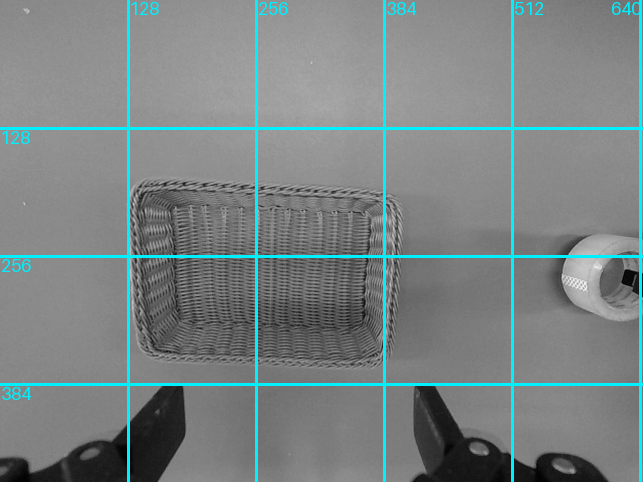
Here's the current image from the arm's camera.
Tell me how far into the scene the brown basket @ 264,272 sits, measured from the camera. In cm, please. 54.6 cm
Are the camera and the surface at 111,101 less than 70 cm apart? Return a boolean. true
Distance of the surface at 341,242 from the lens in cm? 54.0 cm
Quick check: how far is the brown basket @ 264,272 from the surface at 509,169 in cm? 36.7 cm
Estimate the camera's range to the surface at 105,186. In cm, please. 51.9 cm
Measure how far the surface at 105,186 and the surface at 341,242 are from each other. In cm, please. 32.6 cm
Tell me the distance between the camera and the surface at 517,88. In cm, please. 51.1 cm
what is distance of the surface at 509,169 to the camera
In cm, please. 53.1 cm
